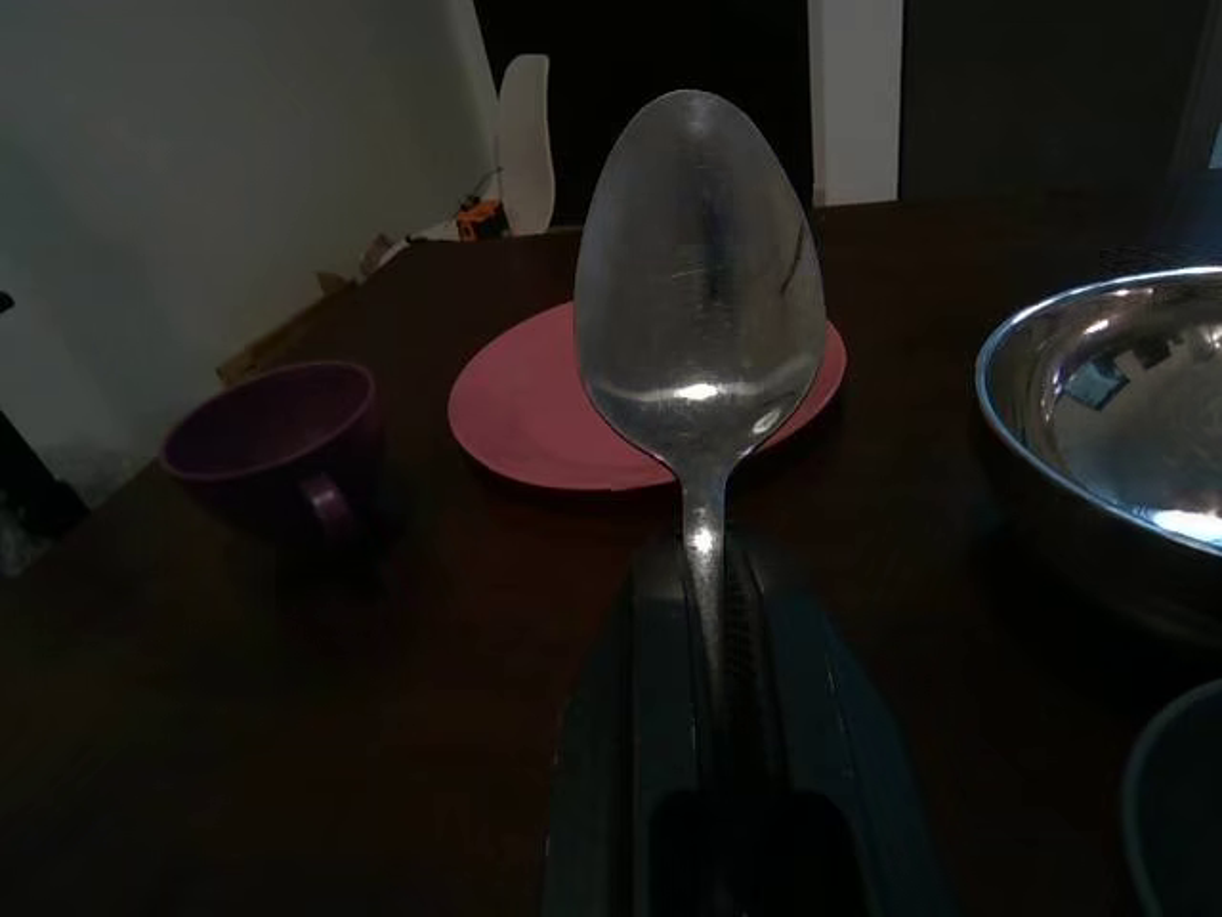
What's the distance to the cup near (264, 478) from the camera position? [millimeters] -> 298 mm
how wide would u say the cup near (264, 478) is
[millimeters] -> 91 mm
Give me the range from the camera to the spoon near (701, 319). [millimeters] -> 132 mm
